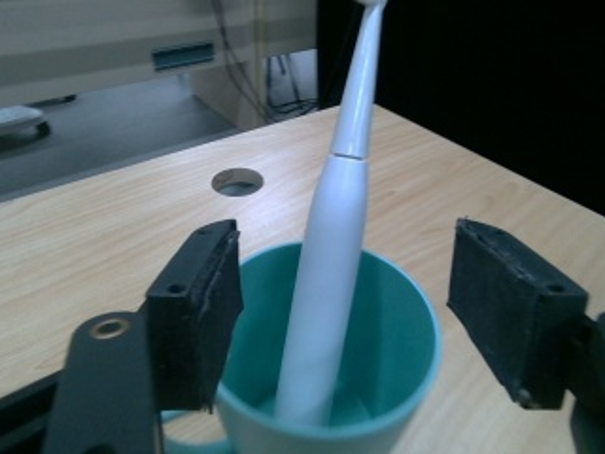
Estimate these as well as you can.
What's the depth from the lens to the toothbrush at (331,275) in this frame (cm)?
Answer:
roughly 15.1 cm
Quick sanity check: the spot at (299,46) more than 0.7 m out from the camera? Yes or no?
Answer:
yes
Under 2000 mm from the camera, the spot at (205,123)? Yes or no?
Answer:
yes
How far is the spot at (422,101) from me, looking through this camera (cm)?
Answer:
roughly 112.9 cm
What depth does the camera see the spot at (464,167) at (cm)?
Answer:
roughly 43.3 cm
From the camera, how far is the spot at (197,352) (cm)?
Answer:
roughly 7.2 cm
